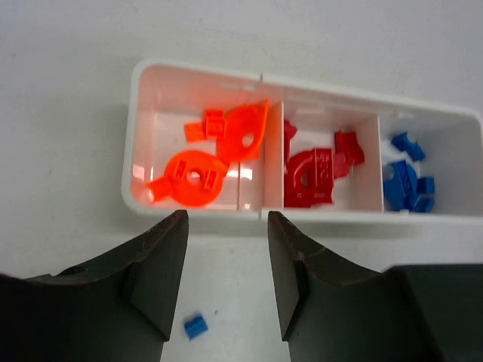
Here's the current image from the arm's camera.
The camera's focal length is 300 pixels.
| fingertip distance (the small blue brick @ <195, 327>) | 4.6 in |
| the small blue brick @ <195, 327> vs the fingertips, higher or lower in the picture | lower |
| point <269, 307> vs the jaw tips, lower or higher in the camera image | lower |
